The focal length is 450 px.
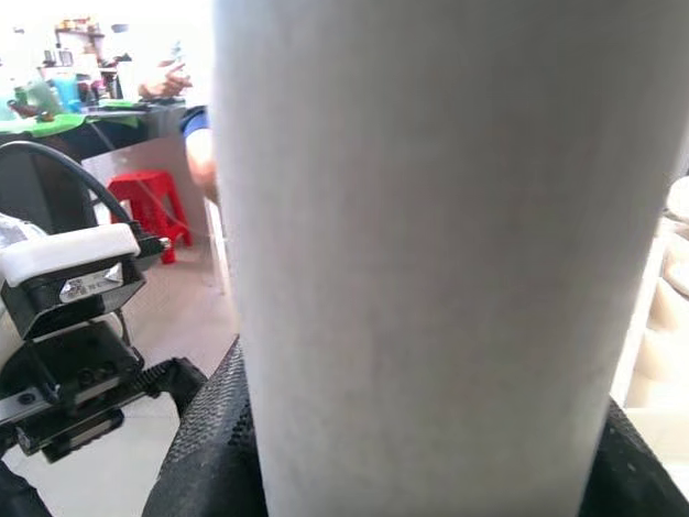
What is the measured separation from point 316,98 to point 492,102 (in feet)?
0.051

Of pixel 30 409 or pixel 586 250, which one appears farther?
pixel 30 409

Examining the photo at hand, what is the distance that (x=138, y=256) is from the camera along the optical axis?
6.44 inches

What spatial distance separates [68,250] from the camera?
0.490 feet

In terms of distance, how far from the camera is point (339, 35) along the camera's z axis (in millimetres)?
38

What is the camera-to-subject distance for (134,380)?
0.722 ft

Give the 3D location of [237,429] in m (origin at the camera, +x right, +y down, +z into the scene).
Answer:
(-0.015, 0.024, 0.063)

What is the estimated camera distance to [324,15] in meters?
0.038

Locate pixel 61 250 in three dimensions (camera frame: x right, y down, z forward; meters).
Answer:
(-0.094, -0.003, 0.148)

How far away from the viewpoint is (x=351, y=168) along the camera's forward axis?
0.138 feet

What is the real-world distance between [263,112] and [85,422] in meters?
0.209

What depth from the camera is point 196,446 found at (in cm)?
6.1

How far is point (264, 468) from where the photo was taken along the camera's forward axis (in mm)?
61

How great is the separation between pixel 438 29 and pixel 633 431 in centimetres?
6.5

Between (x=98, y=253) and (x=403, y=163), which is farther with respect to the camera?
(x=98, y=253)

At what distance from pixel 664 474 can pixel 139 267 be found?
159 millimetres

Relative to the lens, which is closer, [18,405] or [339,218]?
[339,218]
